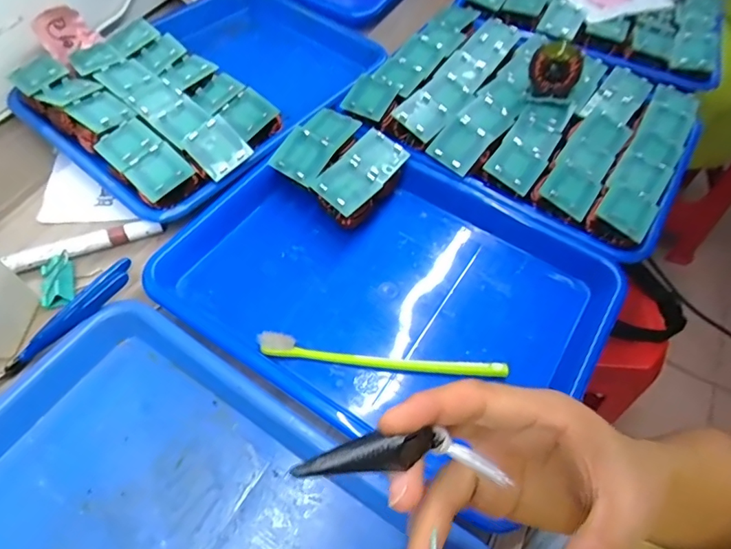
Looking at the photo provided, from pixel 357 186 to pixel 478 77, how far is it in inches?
8.39

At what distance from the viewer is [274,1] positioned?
2.084ft

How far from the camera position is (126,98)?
1.530ft

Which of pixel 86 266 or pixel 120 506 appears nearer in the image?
pixel 120 506

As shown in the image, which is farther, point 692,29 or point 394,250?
point 692,29

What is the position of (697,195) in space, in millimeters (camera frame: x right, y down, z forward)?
(863, -204, 1269)

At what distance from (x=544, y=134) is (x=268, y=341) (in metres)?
0.332

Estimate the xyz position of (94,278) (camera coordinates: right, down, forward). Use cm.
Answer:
(-22.7, 0.4, 41.2)

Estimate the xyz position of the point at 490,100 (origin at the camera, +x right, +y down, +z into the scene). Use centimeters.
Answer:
(12.7, -17.7, 49.6)

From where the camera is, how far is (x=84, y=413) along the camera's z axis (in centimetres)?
34.3

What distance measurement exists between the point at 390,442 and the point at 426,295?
26.4cm

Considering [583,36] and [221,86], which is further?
[583,36]

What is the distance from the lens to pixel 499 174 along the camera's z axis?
43.9 cm

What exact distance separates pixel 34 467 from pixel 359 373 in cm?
22.4

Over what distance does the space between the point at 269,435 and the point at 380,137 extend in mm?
276

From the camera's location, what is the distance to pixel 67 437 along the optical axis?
0.333 metres

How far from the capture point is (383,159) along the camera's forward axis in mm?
442

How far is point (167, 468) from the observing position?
0.329 m

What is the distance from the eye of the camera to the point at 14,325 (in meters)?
0.365

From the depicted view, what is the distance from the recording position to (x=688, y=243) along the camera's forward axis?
54.82 inches

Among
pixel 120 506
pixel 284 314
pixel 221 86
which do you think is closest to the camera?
pixel 120 506

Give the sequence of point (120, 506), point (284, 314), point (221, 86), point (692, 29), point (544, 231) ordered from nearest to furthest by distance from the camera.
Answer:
point (120, 506) → point (284, 314) → point (544, 231) → point (221, 86) → point (692, 29)

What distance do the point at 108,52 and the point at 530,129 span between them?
1.420ft
